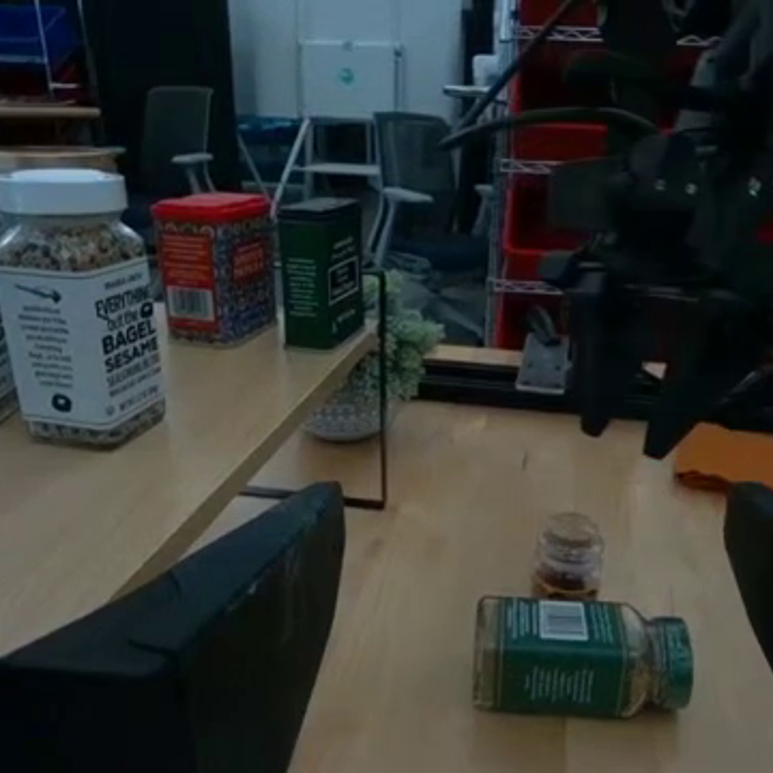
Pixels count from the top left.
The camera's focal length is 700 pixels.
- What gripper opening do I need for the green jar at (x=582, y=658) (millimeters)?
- I'd put it at 54 mm.
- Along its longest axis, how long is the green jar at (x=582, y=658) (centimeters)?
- 10.6 cm or so.
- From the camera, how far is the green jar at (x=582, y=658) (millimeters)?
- Roughly 333 mm from the viewpoint.
